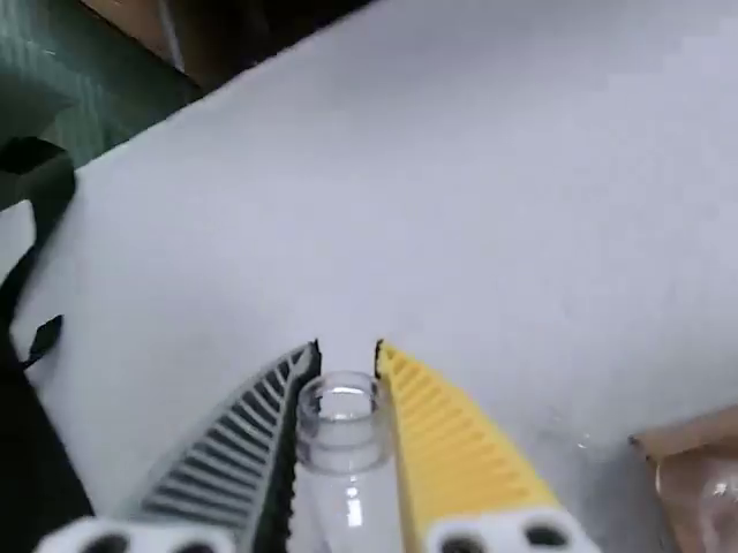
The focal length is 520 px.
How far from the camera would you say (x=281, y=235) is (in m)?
0.332

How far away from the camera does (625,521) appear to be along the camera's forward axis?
9.85 inches

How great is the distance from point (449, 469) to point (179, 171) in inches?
12.86

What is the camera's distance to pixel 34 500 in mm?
323

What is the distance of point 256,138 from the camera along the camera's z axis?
0.349 m

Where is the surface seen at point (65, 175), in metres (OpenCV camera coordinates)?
(-0.231, -0.076, 0.394)

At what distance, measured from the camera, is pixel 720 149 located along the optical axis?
26.6 cm

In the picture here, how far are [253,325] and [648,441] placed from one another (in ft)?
0.735

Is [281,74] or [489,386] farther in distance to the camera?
[281,74]

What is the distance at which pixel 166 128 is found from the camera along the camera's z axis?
14.81 inches

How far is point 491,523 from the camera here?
78mm

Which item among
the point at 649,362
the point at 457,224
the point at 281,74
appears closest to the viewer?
the point at 649,362

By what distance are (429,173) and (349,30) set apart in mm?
117

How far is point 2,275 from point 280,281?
22.8 cm

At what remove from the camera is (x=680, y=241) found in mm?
264

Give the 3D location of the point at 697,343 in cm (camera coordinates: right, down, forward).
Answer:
(15.9, 3.3, 25.5)

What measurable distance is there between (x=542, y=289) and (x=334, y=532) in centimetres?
17.5

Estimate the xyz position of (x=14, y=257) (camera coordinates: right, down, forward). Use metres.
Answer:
(-0.266, -0.014, 0.390)

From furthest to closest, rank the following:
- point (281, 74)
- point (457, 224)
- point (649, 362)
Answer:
point (281, 74)
point (457, 224)
point (649, 362)

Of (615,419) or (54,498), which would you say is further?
(54,498)

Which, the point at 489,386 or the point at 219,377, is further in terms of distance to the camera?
the point at 219,377

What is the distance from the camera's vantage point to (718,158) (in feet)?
0.870

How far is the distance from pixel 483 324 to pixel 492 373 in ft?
0.089
